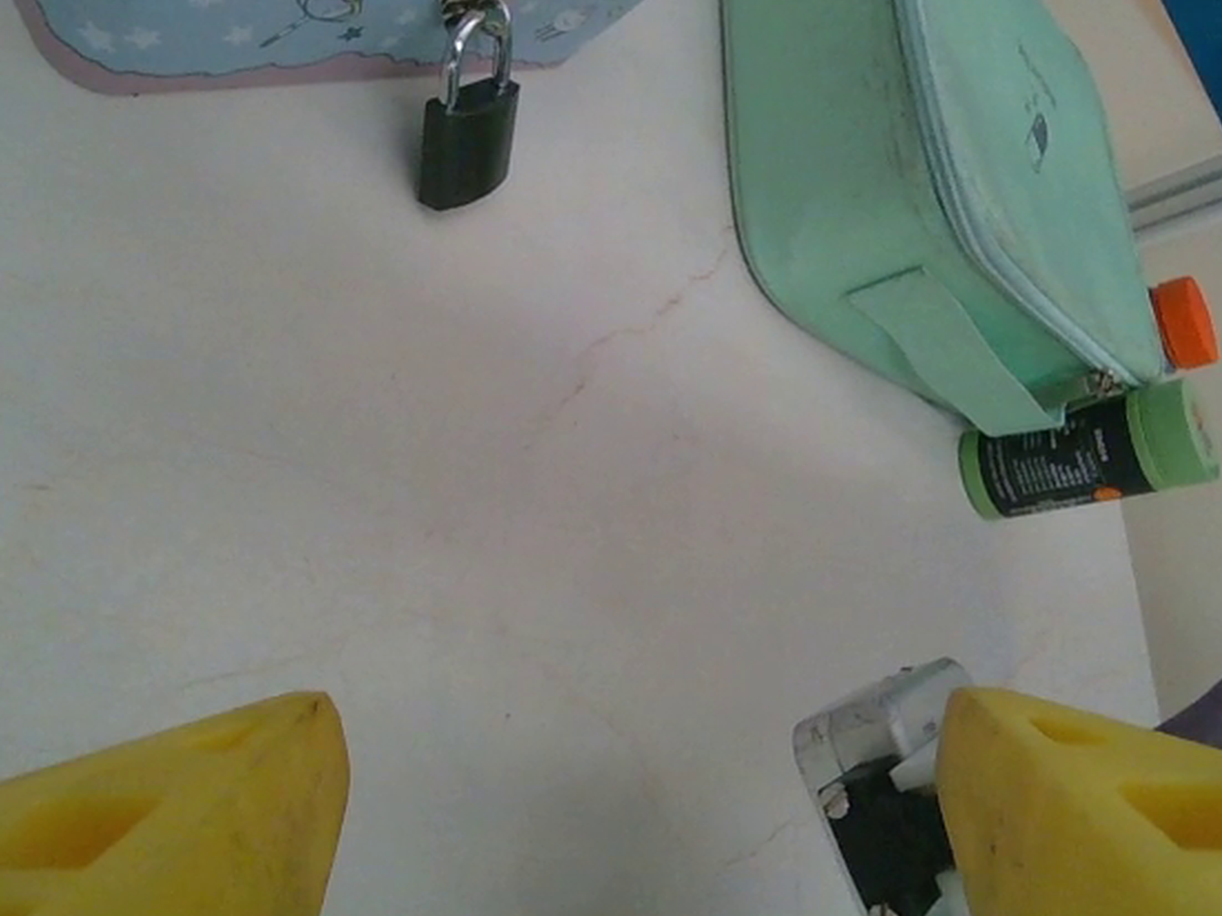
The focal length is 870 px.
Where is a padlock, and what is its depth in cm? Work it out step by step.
Pixel: (471, 123)
Endpoints: (459, 205), (484, 3)
Apparent size = √((484 - 459)² + (205 - 3)²) = 204 px
Real size ≈ 5.2 cm
Depth = focal length × real size / apparent size = 870 × 5.2 / 204 = 22.2 cm
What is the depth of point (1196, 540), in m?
0.67
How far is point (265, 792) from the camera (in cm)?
7.7
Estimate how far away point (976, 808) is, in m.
0.08
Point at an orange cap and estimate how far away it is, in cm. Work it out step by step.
Pixel: (1185, 318)
Endpoints: (1173, 279), (1198, 367)
Apparent size = √((1198 - 1173)² + (367 - 279)²) = 91 px
Real size ≈ 5.0 cm
Depth = focal length × real size / apparent size = 870 × 5.0 / 91 = 47.8 cm
